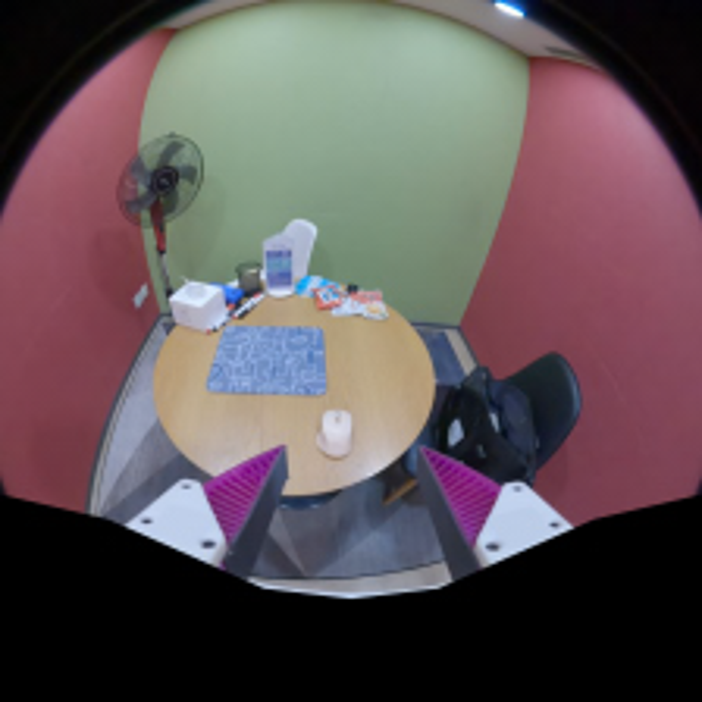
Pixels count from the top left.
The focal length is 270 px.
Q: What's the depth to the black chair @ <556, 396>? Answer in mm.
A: 733
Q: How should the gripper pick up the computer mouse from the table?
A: Grip it gently by its two sides and lift it straight up, without pressing its buttons.
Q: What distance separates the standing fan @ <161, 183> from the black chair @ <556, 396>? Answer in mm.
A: 1747
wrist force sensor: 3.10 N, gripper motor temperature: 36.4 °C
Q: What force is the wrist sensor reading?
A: The wrist force sensor reads 3.10 N.
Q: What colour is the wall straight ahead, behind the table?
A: The wall straight ahead is green.
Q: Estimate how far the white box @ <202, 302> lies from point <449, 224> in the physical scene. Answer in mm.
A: 1546
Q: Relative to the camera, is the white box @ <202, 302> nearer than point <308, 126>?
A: yep
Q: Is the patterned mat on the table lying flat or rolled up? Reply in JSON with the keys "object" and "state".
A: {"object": "patterned mat", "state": "lying flat"}
